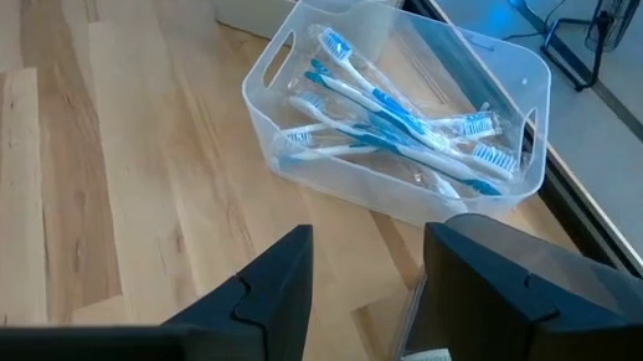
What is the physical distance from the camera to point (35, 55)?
0.366 m

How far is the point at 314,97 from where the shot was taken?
0.332m

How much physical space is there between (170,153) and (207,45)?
0.127m

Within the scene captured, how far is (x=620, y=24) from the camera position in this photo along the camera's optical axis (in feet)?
4.497

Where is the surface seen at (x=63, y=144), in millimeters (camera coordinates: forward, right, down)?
(320, -201, -28)

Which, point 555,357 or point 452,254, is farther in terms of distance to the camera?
point 452,254

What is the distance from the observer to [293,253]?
8.5 cm

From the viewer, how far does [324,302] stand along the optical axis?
0.272m

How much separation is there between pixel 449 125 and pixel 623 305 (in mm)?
178

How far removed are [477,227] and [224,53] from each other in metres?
0.285

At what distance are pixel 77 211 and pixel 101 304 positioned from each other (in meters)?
0.073

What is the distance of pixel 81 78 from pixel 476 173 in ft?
1.106

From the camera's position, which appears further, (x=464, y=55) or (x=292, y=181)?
(x=464, y=55)

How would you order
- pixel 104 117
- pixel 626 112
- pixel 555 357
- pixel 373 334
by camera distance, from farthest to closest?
pixel 626 112, pixel 104 117, pixel 373 334, pixel 555 357

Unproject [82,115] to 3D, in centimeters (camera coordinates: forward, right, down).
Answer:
(33.6, -19.6, -5.3)

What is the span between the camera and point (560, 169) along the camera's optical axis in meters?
0.318

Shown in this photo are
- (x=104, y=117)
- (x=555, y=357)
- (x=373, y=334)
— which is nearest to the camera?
(x=555, y=357)

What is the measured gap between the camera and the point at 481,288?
7.2 cm

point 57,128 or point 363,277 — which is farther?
point 57,128

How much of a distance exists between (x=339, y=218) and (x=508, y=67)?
0.581 ft

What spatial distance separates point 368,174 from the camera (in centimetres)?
27.6

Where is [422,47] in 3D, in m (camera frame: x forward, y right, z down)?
(0.398, 0.102, -0.134)

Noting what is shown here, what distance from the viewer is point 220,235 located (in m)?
0.291
